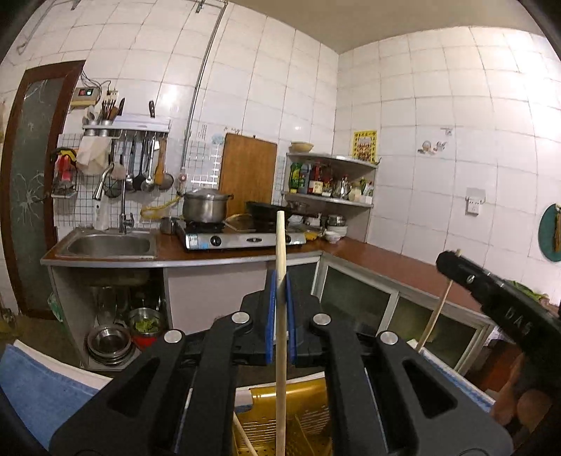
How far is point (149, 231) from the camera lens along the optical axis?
1.155 meters

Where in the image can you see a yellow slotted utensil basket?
[301,421]

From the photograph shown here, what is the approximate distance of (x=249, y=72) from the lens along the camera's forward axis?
1.377 m

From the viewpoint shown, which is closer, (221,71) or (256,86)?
(221,71)

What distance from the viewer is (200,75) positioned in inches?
46.13

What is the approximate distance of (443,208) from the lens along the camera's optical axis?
45.34 inches

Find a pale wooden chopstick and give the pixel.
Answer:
(280,350)

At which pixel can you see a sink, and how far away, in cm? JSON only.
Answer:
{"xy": [108, 245], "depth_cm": 81.1}

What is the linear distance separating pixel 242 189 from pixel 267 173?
0.816ft

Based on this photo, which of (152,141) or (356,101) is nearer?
(152,141)

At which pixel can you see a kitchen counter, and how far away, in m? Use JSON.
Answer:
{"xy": [392, 259], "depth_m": 1.266}

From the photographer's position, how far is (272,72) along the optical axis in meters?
1.482

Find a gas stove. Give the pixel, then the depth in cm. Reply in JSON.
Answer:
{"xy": [242, 239], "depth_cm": 107.0}

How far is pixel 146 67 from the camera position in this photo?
95.4 cm

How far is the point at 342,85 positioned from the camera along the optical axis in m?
1.837

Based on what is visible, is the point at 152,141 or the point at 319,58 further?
the point at 319,58

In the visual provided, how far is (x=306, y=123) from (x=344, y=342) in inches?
77.08

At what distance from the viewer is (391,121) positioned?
4.745 ft

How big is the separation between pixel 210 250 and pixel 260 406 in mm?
912

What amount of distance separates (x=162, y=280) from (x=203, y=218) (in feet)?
1.245

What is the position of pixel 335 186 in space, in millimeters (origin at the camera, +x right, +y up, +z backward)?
(431, 284, -1623)

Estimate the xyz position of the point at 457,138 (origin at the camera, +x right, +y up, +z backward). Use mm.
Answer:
(1210, 581, -1018)
